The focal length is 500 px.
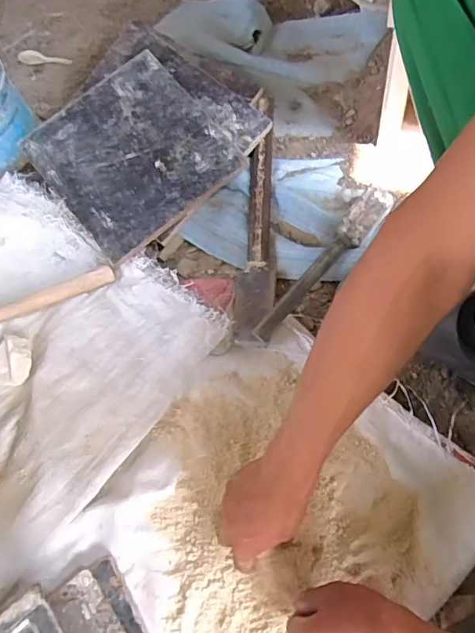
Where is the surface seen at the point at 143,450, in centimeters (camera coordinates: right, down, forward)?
(-11.2, 16.2, 62.6)

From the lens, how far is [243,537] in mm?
470

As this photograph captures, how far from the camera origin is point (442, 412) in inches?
23.39

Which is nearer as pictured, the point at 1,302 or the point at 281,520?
the point at 281,520

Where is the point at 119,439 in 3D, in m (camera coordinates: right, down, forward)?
(-0.140, 0.147, 0.624)

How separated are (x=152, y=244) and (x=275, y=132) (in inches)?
10.38

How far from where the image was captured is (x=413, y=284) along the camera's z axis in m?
0.31

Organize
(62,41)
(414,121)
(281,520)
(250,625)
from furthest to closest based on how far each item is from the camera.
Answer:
1. (62,41)
2. (414,121)
3. (250,625)
4. (281,520)

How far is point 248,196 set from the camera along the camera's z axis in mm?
730

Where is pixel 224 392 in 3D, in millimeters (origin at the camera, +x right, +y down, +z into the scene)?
(-14, 96, 645)

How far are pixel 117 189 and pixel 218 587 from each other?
0.52 meters

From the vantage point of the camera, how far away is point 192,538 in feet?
1.92

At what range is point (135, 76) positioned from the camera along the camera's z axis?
0.73 metres

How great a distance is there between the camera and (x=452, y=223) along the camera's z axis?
0.29m

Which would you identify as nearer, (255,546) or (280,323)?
(255,546)

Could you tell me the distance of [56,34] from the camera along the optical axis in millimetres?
908

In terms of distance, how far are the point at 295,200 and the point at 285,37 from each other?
1.165 ft

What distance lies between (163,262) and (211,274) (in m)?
0.08

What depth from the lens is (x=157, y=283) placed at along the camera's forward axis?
0.68m

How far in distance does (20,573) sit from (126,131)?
574mm

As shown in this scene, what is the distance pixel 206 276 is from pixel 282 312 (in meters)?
0.14

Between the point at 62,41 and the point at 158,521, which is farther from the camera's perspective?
the point at 62,41

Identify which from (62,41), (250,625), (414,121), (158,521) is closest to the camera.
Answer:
(250,625)
